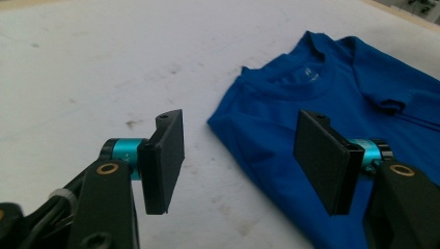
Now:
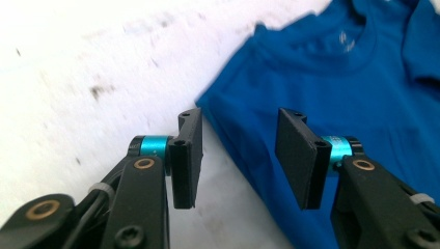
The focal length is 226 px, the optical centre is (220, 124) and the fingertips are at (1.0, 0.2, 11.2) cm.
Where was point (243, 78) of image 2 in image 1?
[236, 108]
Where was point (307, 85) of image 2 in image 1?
[285, 109]
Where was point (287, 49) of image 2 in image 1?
[267, 83]
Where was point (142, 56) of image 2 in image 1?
[160, 96]
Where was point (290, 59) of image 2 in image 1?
[269, 91]
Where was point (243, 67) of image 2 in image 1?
[235, 100]
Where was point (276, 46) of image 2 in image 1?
[258, 81]
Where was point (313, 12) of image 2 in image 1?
[284, 54]
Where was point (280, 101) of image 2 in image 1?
[266, 122]
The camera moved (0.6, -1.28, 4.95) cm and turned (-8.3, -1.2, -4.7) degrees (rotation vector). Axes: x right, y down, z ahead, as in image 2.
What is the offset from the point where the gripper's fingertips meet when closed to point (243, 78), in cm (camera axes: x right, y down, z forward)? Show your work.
In image 1: (236, 108)
Lens distortion: small
Without the rotation = (236, 108) rotated by (8.3, 1.2, 4.7) degrees = (244, 76)
Parallax in y = 76 - 78 = -2 px, too small to triangulate
Depth by eye: about 15.1 cm
Right of the camera = (x - centre x) * depth / focal length = (243 - 220) * 15.1 / 226 = 1.5 cm
Down from the camera = (y - centre y) * depth / focal length = (78 - 124) * 15.1 / 226 = -3.1 cm
From the fingertips = (right, down, depth) - fingertips = (1.5, -3.1, 15.1) - (1.0, 0.2, 11.2) = (0.5, -3.3, 3.9) cm
Would the fingertips close on that exact spot? no
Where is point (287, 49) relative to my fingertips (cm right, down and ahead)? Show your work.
In image 1: (267, 83)
Lens distortion: small
Without the rotation = (267, 83) rotated by (8.3, 1.2, 4.7) degrees = (279, 52)
Parallax in x = 279 - 287 = -8 px, too small to triangulate
Depth by eye: about 17.0 cm
Right of the camera = (x - centre x) * depth / focal length = (287 - 220) * 17.0 / 226 = 5.0 cm
Down from the camera = (y - centre y) * depth / focal length = (49 - 124) * 17.0 / 226 = -5.6 cm
From the fingertips = (right, down, depth) - fingertips = (5.0, -5.6, 17.0) - (1.0, 0.2, 11.2) = (4.0, -5.8, 5.8) cm
Would the fingertips close on that exact spot? no
